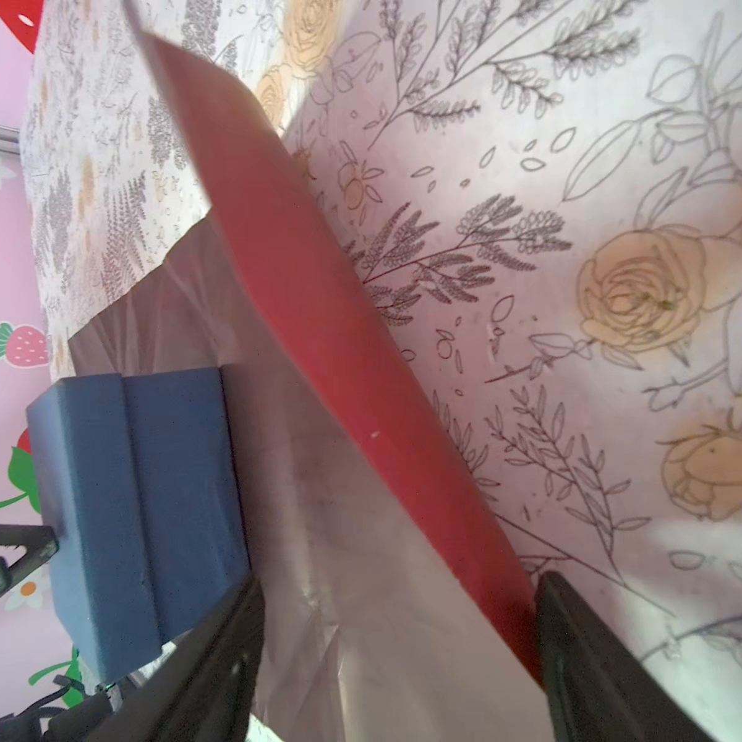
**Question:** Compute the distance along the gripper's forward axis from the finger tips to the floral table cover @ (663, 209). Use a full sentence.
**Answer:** For the fingertips to be even with the floral table cover @ (663, 209), the arm must advance 3.3 cm.

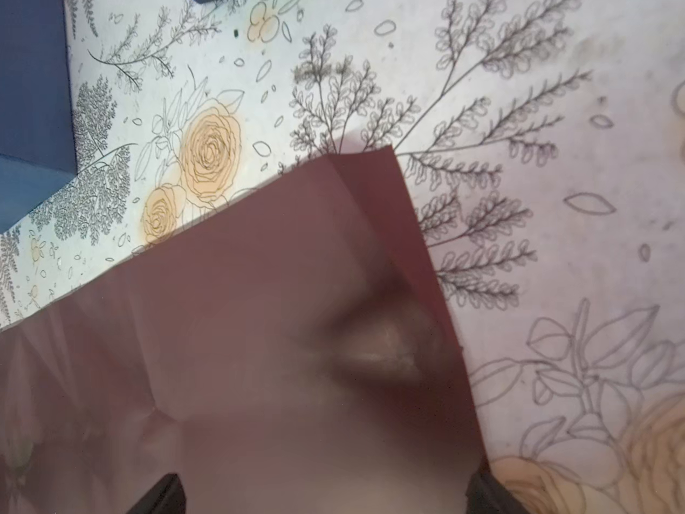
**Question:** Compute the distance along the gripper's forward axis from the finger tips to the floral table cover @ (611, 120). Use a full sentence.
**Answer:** For the fingertips to be even with the floral table cover @ (611, 120), the arm must advance 2.8 cm.

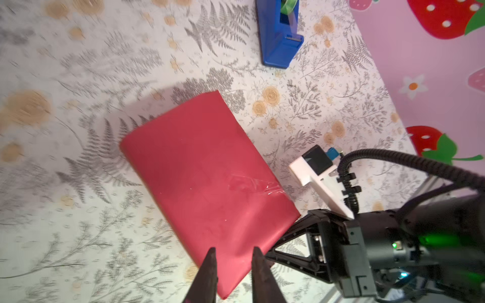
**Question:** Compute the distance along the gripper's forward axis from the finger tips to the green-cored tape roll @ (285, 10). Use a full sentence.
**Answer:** For the fingertips to be even with the green-cored tape roll @ (285, 10), the arm must advance 33.2 cm.

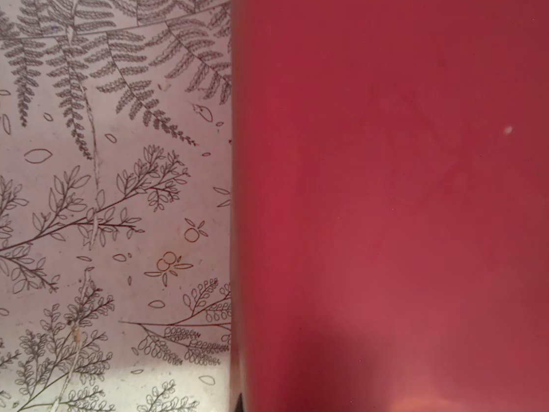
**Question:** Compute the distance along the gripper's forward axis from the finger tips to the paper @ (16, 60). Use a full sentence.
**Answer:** For the fingertips to be even with the paper @ (16, 60), the arm must advance 8.8 cm.

